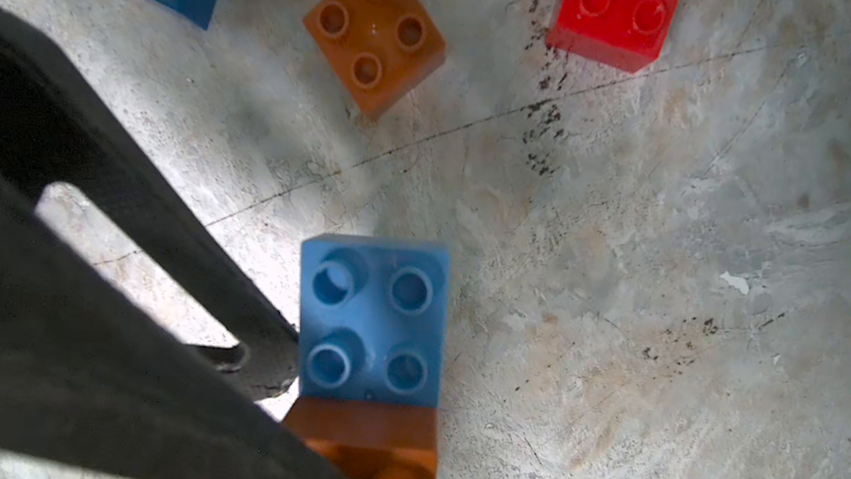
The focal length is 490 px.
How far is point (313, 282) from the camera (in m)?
0.099
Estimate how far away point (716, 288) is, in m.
0.178
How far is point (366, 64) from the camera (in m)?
0.149
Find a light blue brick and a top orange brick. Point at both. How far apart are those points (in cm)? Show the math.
Light blue brick: pixel (372, 283), depth ≈ 10.1 cm
Top orange brick: pixel (381, 42), depth ≈ 14.7 cm
Gap in the image plane ≈ 6.9 cm
Depth gap = 14.7 - 10.1 = 4.6 cm
Straight-line distance = √(gap in the image plane² + depth gap²) = √(6.9² + 4.6²) = 8.3 cm
